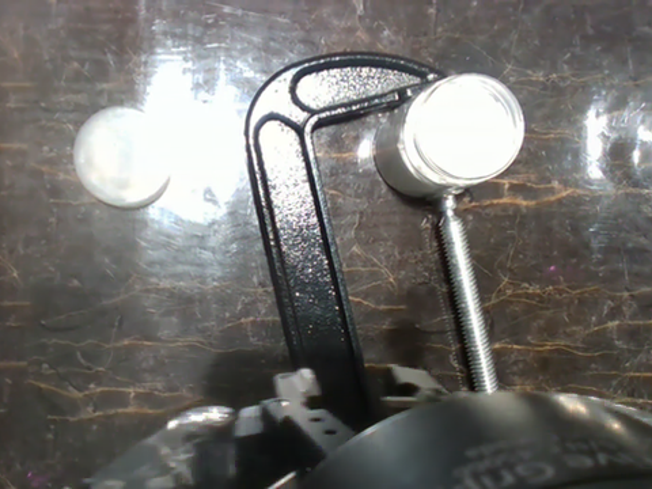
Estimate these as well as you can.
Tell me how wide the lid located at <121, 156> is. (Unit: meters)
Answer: 0.062 m.
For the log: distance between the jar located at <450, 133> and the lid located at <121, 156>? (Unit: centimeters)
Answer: 20.4 cm.
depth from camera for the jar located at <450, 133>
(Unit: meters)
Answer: 0.353 m.
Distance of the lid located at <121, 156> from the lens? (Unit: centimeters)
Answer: 40.2 cm.
